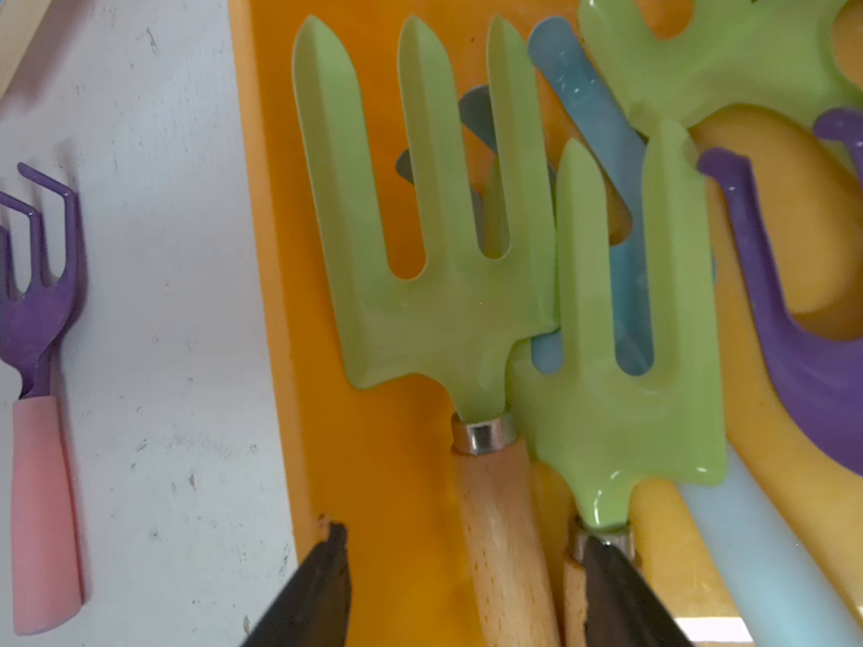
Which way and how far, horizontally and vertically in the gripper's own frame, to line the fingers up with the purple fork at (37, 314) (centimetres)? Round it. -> left by 22, down by 5
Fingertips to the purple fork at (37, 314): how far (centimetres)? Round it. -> 28
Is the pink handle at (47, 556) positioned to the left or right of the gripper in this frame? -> left
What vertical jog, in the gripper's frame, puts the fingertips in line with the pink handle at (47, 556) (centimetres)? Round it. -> down by 13
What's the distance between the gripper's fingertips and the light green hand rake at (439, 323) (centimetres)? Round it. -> 6
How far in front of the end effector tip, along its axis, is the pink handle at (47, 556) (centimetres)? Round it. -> 10
